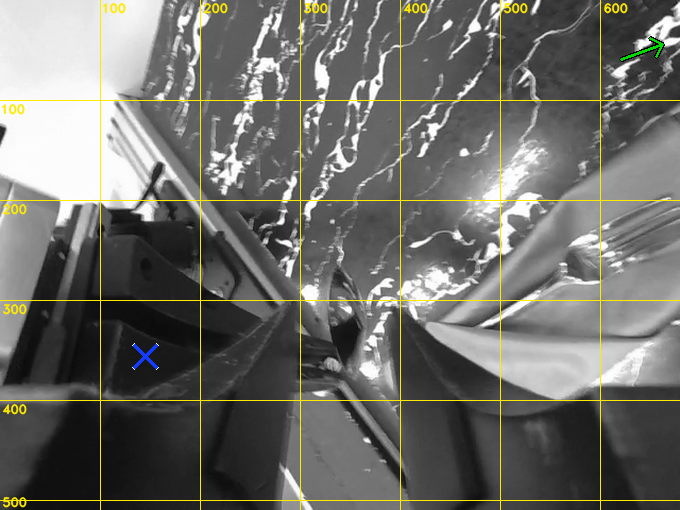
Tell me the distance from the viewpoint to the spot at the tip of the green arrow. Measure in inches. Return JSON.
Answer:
{"result_in": 8.4}
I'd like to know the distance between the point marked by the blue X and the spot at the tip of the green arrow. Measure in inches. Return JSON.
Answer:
{"result_in": 11.1}
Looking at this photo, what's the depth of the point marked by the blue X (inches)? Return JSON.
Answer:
{"result_in": 5.1}
